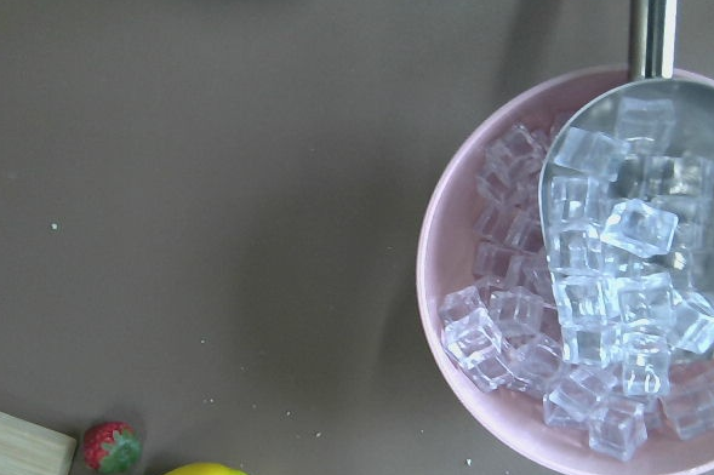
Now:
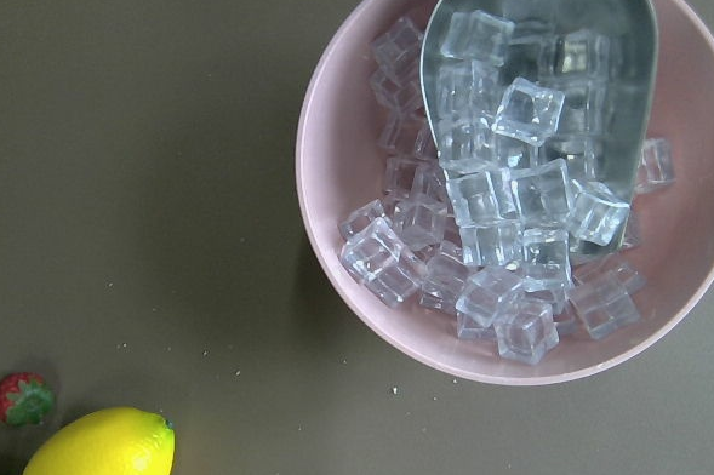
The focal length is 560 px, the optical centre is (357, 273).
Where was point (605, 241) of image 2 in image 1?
[701, 350]
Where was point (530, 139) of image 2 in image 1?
[637, 251]
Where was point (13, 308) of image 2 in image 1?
[107, 357]
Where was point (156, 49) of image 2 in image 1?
[262, 121]
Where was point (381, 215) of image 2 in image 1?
[479, 303]
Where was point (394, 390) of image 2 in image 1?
[468, 462]
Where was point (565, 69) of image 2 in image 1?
[674, 187]
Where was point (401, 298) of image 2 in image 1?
[495, 384]
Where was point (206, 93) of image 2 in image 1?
[307, 166]
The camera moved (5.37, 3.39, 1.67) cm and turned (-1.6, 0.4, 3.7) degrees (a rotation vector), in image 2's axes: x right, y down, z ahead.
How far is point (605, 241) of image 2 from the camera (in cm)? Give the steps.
Match in image 1: (701, 350)
Lens distortion: small
Without the rotation = (701, 350) rotated by (1.6, -0.4, -3.7) degrees = (698, 312)
Shift in x = 698 − 605 = 93 px
Pixels from centre = 698 − 357 = 341 px
Depth = (focal length × move right − pixels from centre × move ahead) / shift = (560 × 5.37 − 341 × 1.67) / 93 = (3007.2 − 569.47) / 93 = 2437.73 / 93 = 26.2 cm
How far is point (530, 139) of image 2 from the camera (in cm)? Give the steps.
Match in image 1: (637, 251)
Lens distortion: small
Without the rotation = (637, 251) rotated by (1.6, -0.4, -3.7) degrees = (630, 218)
Shift in x = 630 − 530 = 100 px
Pixels from centre = 630 − 357 = 273 px
Depth = (focal length × move right − pixels from centre × move ahead) / shift = (560 × 5.37 − 273 × 1.67) / 100 = (3007.2 − 455.91) / 100 = 2551.29 / 100 = 25.5 cm
